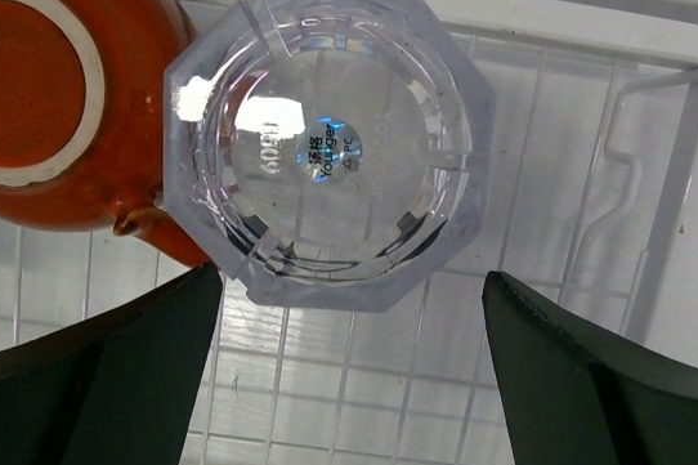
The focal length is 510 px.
[request] Left/right offset of the dish rack at (631,210) with respect to the end effector?
[reply] Right: 13 cm
[request] Moving forward 3 cm along where it's aimed, does the hand stay short of the dish rack at (631,210)? (yes/no)
[reply] Yes
